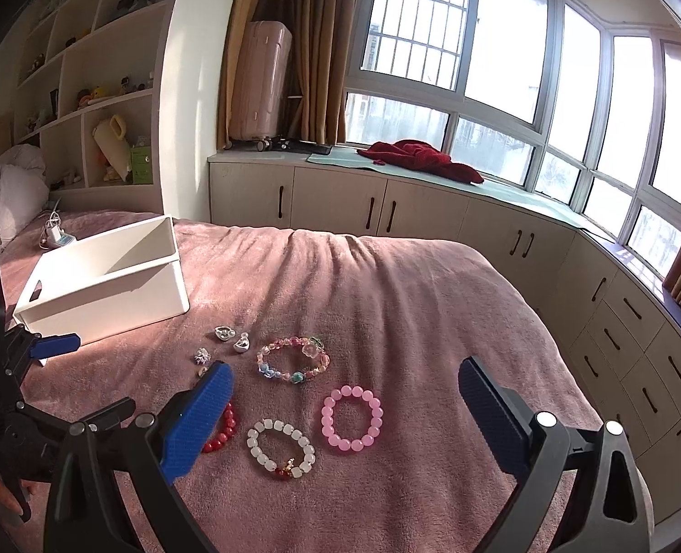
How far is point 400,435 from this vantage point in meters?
0.240

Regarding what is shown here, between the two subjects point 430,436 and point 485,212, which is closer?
point 430,436

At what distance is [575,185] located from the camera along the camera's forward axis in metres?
1.507

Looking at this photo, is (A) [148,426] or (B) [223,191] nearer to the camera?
(A) [148,426]

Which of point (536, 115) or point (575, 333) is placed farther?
point (536, 115)

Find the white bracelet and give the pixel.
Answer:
(281, 449)

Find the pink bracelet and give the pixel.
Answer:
(353,418)

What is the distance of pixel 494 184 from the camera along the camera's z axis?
4.469 feet

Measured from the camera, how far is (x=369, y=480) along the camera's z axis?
0.654 ft

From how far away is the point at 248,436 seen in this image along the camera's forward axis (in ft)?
0.766

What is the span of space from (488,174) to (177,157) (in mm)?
1721

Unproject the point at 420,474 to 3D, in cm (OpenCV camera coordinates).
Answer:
(7.1, 17.8, 19.8)

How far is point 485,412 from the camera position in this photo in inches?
3.29

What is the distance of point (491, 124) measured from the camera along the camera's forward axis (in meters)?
1.352

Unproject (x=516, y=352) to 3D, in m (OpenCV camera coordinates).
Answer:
(0.246, 0.106, 0.325)

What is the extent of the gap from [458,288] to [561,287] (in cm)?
117.6

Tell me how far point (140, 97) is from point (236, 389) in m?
0.839

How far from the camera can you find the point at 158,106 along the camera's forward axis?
1.790ft

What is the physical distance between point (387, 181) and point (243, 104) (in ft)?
2.336
